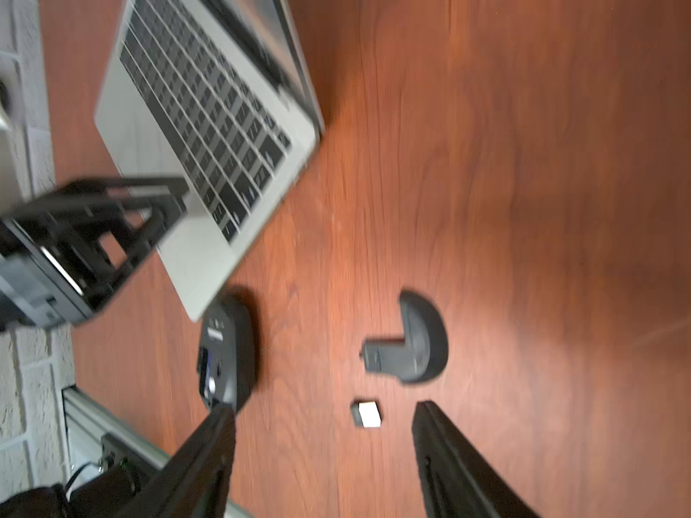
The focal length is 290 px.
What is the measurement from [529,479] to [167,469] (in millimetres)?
174

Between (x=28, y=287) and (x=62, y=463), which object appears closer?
(x=28, y=287)

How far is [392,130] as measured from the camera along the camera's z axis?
0.179 meters

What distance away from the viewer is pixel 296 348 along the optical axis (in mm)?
233

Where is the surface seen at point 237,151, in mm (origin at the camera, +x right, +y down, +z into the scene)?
(-94, -87, 246)

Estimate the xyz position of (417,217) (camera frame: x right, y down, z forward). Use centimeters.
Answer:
(4.2, -2.3, 17.6)

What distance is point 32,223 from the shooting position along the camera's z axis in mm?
148

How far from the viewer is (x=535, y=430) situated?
15.3cm

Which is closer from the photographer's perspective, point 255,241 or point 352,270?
point 352,270

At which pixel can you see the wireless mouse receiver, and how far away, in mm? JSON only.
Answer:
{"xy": [366, 413], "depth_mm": 202}

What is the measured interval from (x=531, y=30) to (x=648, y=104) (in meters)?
0.058

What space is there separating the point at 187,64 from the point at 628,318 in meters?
0.369

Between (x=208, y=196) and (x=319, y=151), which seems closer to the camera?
(x=319, y=151)

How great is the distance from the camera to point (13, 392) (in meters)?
0.519

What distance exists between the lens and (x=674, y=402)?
0.128 meters

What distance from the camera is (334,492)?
22.3 centimetres

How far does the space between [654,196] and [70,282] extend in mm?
288

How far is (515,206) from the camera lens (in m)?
0.150
